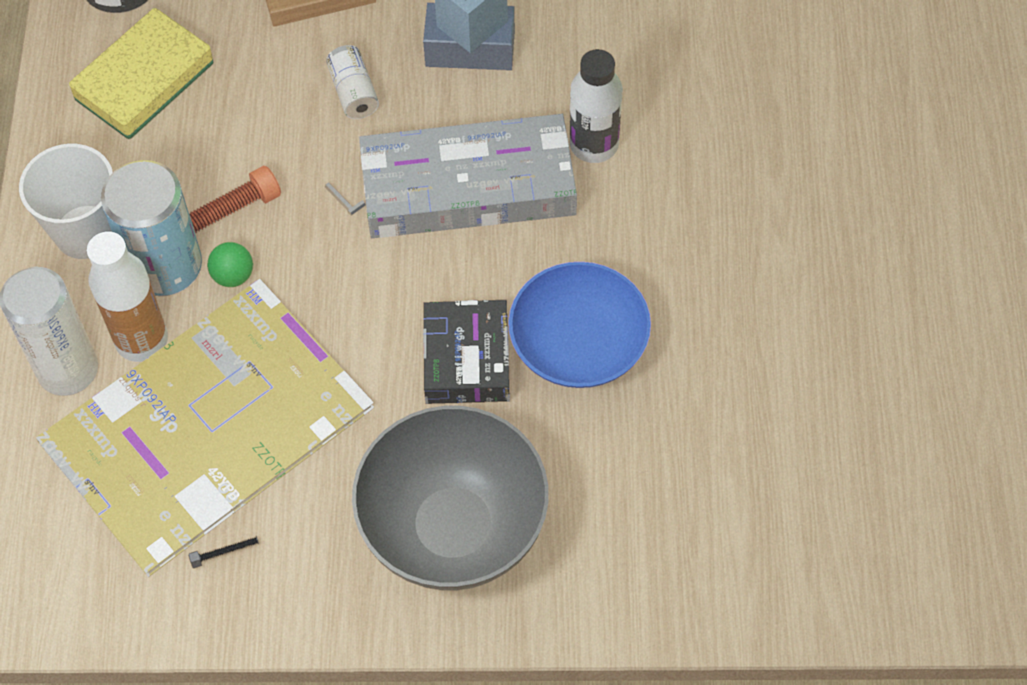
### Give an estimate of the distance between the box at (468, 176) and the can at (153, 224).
Just about 0.28 meters.

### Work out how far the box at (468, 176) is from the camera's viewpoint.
Maybe 1.68 meters.

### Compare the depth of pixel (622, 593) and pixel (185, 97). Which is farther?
Pixel (185, 97) is more distant.

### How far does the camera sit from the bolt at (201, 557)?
About 1.54 meters.

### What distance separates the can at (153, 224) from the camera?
Close to 1.56 meters.

